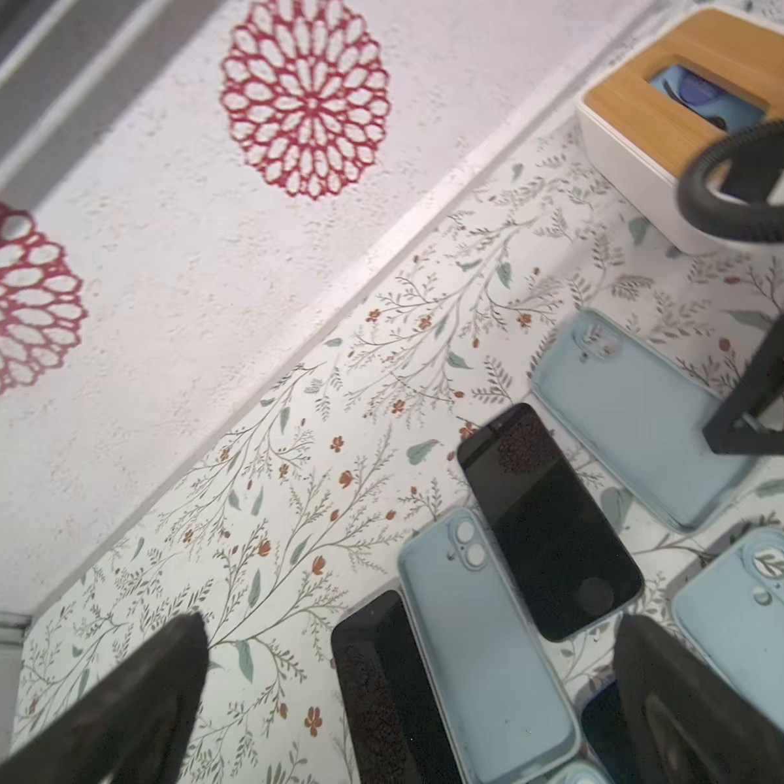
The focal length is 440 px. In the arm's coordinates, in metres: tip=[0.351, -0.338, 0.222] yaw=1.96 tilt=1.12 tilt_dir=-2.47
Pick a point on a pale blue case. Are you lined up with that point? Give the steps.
Pale blue case: pixel (510, 722)
Going straight down, the gripper lands at: (593, 672)
Offset right in the image ≈ -0.053 m
Offset up in the image ≈ -0.022 m
Image right, in the arm's axes = (cos(yaw), sin(yaw)) = (cos(1.96), sin(1.96)) = (-0.379, 0.925)
Image up, in the arm's axes = (-sin(yaw), cos(yaw)) = (-0.925, -0.379)
Move = offset right × image right + offset up × image up = -0.053 × (-0.379, 0.925) + (-0.022) × (-0.925, -0.379) = (0.040, -0.041) m
Goal = tip + move = (0.351, -0.338) + (0.040, -0.041) = (0.391, -0.379) m
Distance to move = √(0.040² + (-0.041)²) = 0.057 m
Lined up (within 0.02 m)? 0.057 ≥ 0.02, so no
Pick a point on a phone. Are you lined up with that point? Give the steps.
Phone: pixel (575, 573)
Going straight down, the gripper lands at: (593, 672)
Offset right in the image ≈ 0.002 m
Offset up in the image ≈ 0.051 m
Image right, in the arm's axes = (cos(yaw), sin(yaw)) = (cos(1.96), sin(1.96)) = (-0.379, 0.925)
Image up, in the arm's axes = (-sin(yaw), cos(yaw)) = (-0.925, -0.379)
Move = offset right × image right + offset up × image up = 0.002 × (-0.379, 0.925) + 0.051 × (-0.925, -0.379) = (-0.048, -0.017) m
Goal = tip + move = (0.351, -0.338) + (-0.048, -0.017) = (0.303, -0.355) m
Distance to move = √((-0.048)² + (-0.017)²) = 0.051 m
Lined up (within 0.02 m)? 0.051 ≥ 0.02, so no
